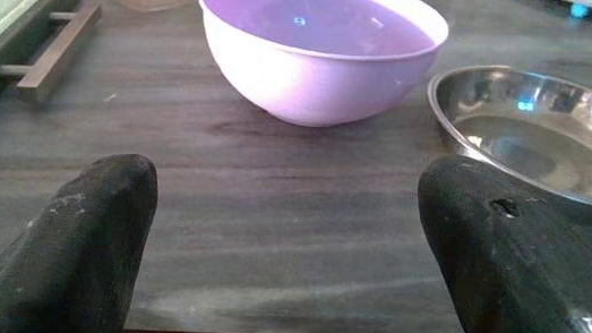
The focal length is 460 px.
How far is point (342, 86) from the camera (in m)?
0.22
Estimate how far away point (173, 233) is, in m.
0.19
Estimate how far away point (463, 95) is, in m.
0.28
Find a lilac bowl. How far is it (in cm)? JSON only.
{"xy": [345, 40], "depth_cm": 30.4}
